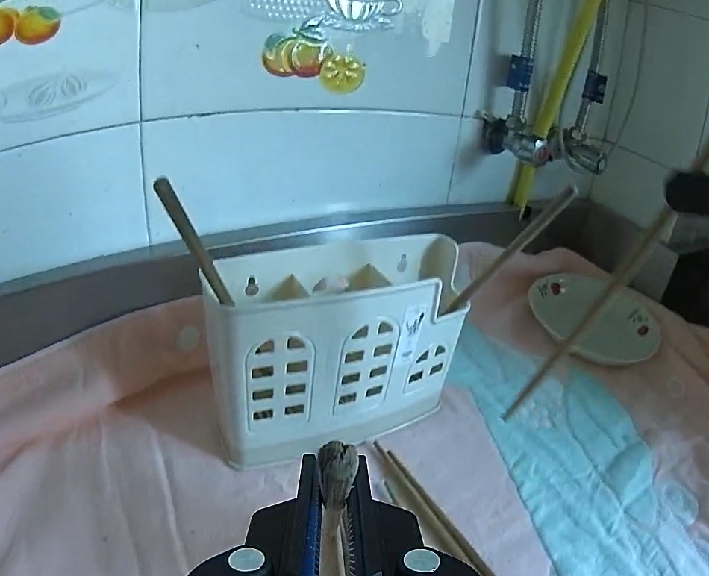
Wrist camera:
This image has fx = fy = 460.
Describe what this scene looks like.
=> A white plastic utensil holder with sticks poking out of it stands on a pink and light blue cloth, with a small plate to its right. Black gripper fingers hold a thin item at the bottom of the view, and more sticks lie on the cloth nearby. Behind are pale tiled walls with fruit pictures, along with some pipes and a yellow hose.
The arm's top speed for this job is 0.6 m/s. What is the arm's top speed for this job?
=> 0.6 m/s
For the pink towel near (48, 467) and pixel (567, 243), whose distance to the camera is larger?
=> pixel (567, 243)
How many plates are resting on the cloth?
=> One
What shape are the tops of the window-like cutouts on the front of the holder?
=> Arched
